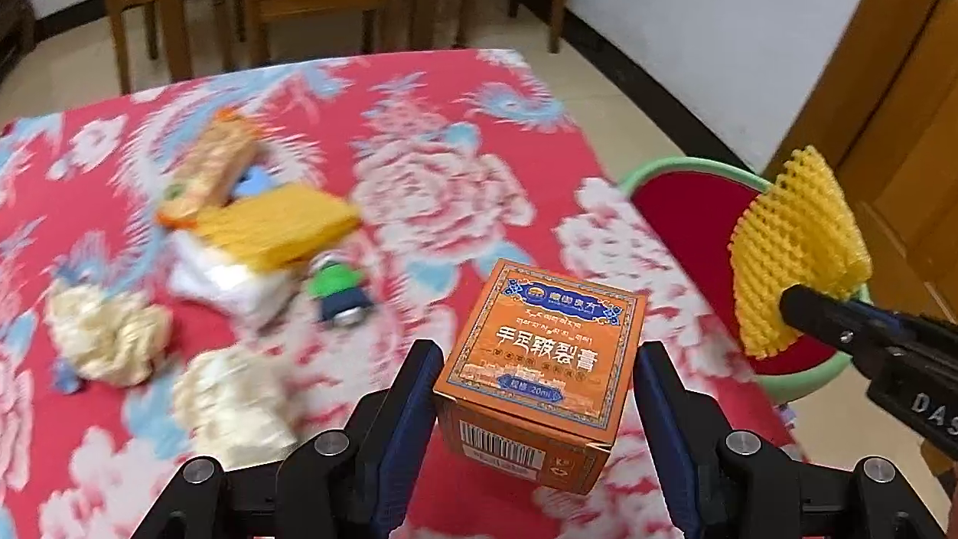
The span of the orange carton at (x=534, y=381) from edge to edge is 4.3 cm.
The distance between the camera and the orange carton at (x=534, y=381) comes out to 10.8 cm.
